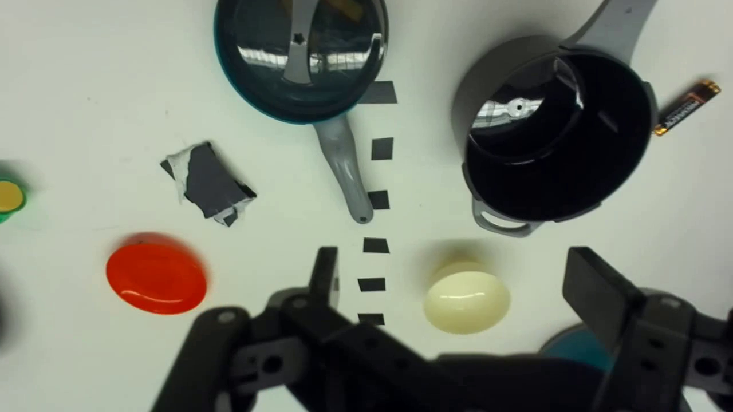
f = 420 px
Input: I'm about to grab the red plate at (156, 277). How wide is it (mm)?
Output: 96 mm, roughly.
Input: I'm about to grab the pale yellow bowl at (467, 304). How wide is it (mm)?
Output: 76 mm, roughly.
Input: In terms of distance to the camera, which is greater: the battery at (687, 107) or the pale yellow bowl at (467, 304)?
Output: The pale yellow bowl is deeper.
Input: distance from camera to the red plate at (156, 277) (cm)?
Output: It's roughly 42.4 cm from the lens.
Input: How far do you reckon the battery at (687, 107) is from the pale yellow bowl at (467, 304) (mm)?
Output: Estimated: 249 mm.
